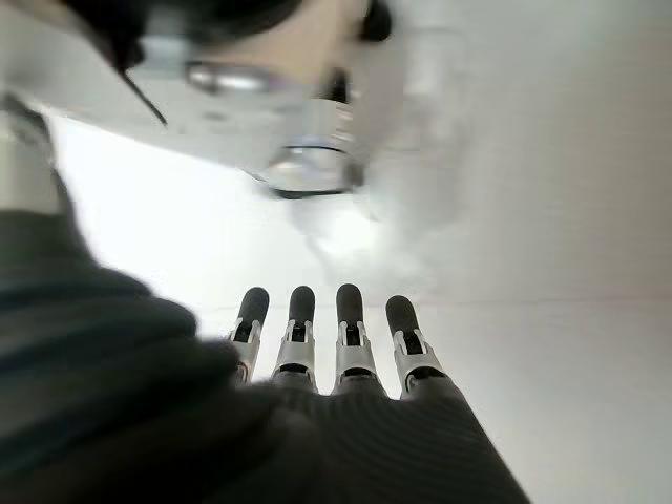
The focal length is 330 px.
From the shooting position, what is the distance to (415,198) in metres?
0.643

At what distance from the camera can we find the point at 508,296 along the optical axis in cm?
64.3

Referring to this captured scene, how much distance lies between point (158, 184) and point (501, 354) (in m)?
0.756

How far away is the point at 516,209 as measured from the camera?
0.620 m

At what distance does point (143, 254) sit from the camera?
686 millimetres

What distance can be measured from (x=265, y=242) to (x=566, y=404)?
2.184ft

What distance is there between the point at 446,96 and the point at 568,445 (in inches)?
27.80

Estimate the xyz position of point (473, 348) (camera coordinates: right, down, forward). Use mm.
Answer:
(311, 226, 656)

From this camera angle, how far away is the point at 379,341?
2.248 ft

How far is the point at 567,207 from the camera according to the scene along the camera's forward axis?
612mm

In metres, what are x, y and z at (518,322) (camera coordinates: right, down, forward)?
(0.392, 0.173, 0.647)

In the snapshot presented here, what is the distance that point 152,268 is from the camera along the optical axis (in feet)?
2.258

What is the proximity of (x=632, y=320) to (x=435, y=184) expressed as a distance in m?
0.463

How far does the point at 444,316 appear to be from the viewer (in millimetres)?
655

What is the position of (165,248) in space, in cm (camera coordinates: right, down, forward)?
(-30.6, 3.2, 68.7)

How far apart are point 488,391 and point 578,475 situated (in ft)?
0.748

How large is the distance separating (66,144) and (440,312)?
0.808m

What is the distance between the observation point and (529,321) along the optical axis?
0.646 m
